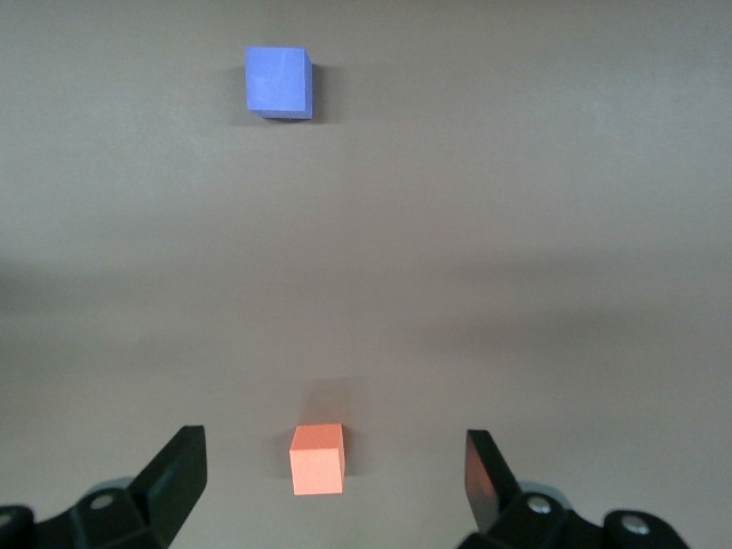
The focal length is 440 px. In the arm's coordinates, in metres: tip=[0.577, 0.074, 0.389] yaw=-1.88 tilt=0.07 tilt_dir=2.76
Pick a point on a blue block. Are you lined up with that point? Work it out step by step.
Blue block: pixel (278, 71)
Spot straight below the gripper: (358, 264)
Gap right in the image ≈ -0.077 m
Gap up in the image ≈ 0.208 m
Image right, in the arm's axes = (cos(yaw), sin(yaw)) = (cos(-1.88), sin(-1.88)) = (-0.304, -0.953)
Image up, in the arm's axes = (-sin(yaw), cos(yaw)) = (0.953, -0.304)
Move = gap right · image right + gap up · image up = -0.077 · (-0.304, -0.953) + 0.208 · (0.953, -0.304) = (0.222, 0.010) m
Target = tip + move = (0.577, 0.074) + (0.222, 0.010) = (0.799, 0.084) m
Length of the move = √(0.222² + 0.010²) = 0.222 m
Lined up (within 0.02 m)? 0.222 ≥ 0.02, so no
